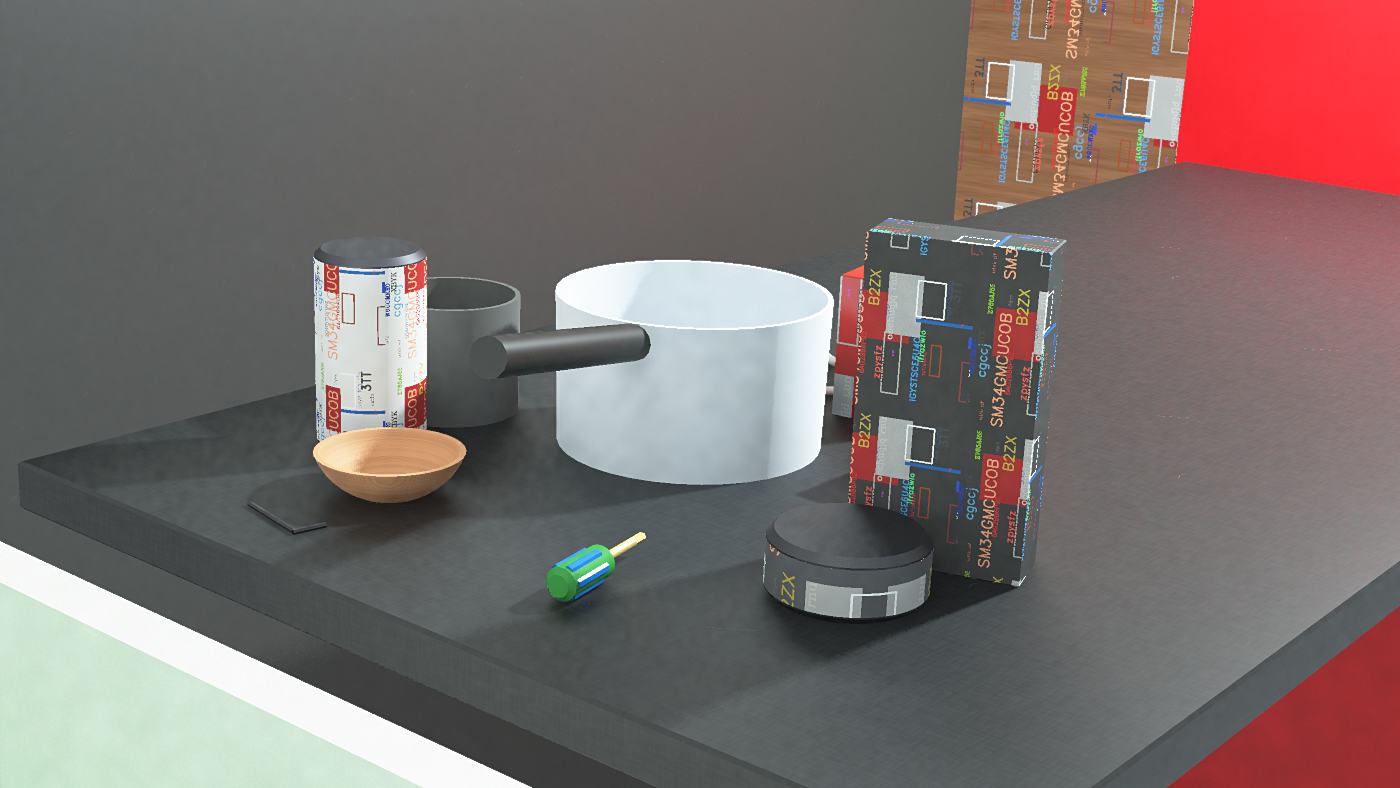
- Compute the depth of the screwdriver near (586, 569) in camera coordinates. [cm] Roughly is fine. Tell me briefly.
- I'd say 98 centimetres.
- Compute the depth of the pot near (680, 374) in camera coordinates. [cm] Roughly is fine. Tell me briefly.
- I'd say 113 centimetres.
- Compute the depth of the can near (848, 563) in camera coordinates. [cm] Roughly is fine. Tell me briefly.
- I'd say 96 centimetres.
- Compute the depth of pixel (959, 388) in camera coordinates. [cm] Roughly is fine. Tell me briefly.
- I'd say 101 centimetres.
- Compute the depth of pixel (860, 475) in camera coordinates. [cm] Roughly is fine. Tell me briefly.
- I'd say 104 centimetres.
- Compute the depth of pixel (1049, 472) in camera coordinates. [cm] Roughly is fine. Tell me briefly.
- I'd say 120 centimetres.
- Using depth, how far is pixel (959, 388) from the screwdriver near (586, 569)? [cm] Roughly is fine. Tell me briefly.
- Around 21 centimetres.
